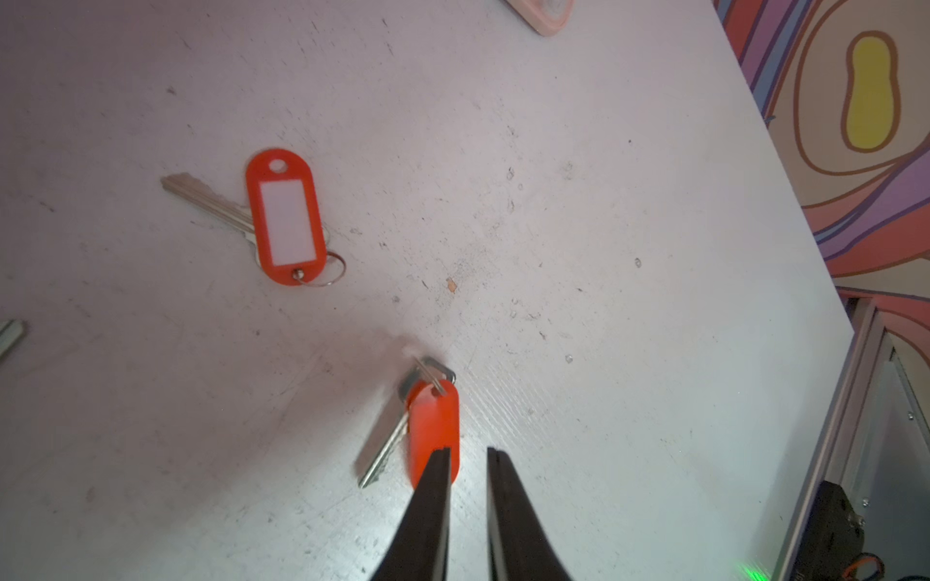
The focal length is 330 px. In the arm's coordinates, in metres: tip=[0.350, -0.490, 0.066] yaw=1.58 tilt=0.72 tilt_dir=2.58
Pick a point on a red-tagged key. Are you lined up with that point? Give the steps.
Red-tagged key: pixel (434, 410)
Where the gripper would land if it went straight down: (426, 432)
Error right in the picture ≈ 0.003 m
Error up in the picture ≈ 0.008 m
Picture right, in the arm's axes = (cos(yaw), sin(yaw)) = (cos(1.58), sin(1.58)) = (-0.009, 1.000)
Picture up, in the arm's axes = (-sin(yaw), cos(yaw)) = (-1.000, -0.009)
Move = error right · picture right + error up · picture up = 0.003 · (-0.009, 1.000) + 0.008 · (-1.000, -0.009) = (-0.008, 0.003) m
New position = tip + move = (0.350, -0.490) + (-0.008, 0.003) = (0.342, -0.487) m
Length of the move = √((-0.008)² + 0.003²) = 0.009 m
Lined up (within 0.02 m)? 0.009 < 0.02, so yes
